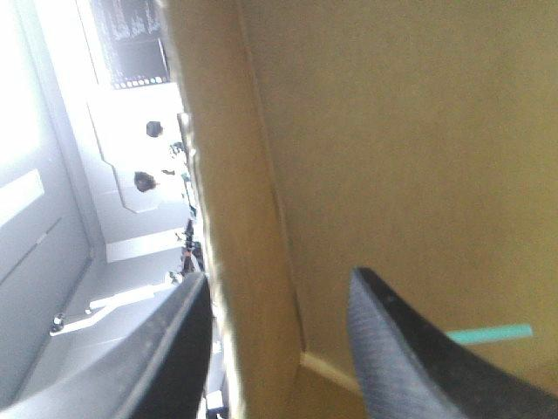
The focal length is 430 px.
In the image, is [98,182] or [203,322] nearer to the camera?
[203,322]

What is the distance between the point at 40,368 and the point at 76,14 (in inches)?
114.56

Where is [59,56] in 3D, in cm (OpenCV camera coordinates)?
(-187.8, -114.7, 379.1)

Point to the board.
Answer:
(392, 131)

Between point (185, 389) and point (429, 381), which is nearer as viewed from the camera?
point (429, 381)

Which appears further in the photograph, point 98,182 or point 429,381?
point 98,182

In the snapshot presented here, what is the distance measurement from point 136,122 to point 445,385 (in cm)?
423.8

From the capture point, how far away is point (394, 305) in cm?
9.4

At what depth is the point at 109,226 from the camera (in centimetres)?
445.6

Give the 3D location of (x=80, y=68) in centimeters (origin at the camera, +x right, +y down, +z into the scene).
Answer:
(-172.2, -105.6, 384.4)

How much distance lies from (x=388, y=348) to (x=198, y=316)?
4.4cm

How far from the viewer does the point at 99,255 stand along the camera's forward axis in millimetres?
4468

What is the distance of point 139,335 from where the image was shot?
0.084 meters

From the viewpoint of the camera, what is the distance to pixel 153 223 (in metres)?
4.562

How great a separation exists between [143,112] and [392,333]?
4.209 metres

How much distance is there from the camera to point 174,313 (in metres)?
0.092

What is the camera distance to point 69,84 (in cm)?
385.4

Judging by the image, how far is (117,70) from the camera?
3.913m
